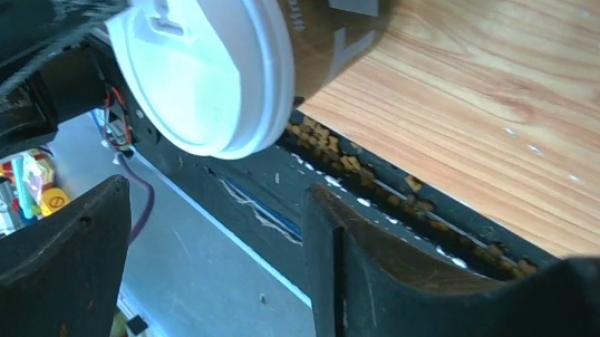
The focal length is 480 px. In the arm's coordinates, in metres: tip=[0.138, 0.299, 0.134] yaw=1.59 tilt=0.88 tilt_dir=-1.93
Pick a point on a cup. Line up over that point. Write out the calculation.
Cup: pixel (290, 9)
Where the gripper would land: (421, 67)
Error right in the image ≈ -0.012 m
Error up in the image ≈ 0.042 m
Image right, in the arm's axes = (cos(yaw), sin(yaw)) = (cos(1.59), sin(1.59)) = (-0.019, 1.000)
Image up, in the arm's axes = (-sin(yaw), cos(yaw)) = (-1.000, -0.019)
Move = error right × image right + error up × image up = -0.012 × (-0.019, 1.000) + 0.042 × (-1.000, -0.019) = (-0.042, -0.013) m
New position = tip + move = (0.138, 0.299) + (-0.042, -0.013) = (0.096, 0.286) m
Distance to move = √((-0.042)² + (-0.013)²) = 0.044 m
Lined up before the move (within 0.02 m)? 0.044 ≥ 0.02, so no
